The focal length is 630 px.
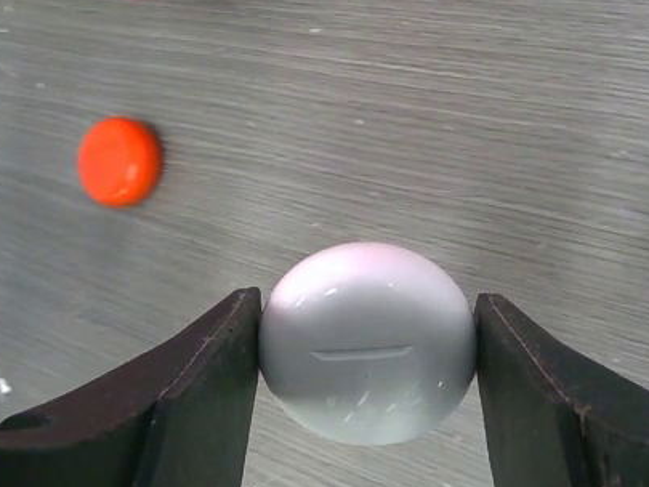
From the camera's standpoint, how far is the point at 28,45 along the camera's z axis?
41.1 cm

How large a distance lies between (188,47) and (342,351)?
10.46 inches

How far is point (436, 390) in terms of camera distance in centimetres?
13.0

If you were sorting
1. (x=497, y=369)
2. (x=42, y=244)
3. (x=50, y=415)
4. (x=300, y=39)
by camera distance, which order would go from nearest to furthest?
1. (x=50, y=415)
2. (x=497, y=369)
3. (x=300, y=39)
4. (x=42, y=244)

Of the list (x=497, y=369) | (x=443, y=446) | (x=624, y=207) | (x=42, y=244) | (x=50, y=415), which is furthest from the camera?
(x=42, y=244)

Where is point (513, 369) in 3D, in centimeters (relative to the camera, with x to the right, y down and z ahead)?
(3.2, 2.1, 10.4)

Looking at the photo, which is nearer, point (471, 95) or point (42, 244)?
point (471, 95)

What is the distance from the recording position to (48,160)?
39.6 centimetres

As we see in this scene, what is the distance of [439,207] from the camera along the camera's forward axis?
0.901ft

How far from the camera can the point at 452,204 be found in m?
0.272

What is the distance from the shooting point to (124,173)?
33.9 cm

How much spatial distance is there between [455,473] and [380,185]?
0.131 m

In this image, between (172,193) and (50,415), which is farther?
(172,193)

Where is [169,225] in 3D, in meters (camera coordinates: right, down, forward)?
(-0.083, -0.010, 0.348)

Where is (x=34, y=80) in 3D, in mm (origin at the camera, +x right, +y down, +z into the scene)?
(-181, -102, 407)

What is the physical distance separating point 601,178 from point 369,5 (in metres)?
0.136

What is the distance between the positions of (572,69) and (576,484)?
216 millimetres

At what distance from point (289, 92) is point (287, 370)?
8.23 inches

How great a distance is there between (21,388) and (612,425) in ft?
1.309

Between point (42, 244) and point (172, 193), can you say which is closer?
point (172, 193)

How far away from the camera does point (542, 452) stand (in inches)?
3.44

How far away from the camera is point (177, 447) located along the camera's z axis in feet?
0.295

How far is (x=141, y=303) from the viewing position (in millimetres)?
354
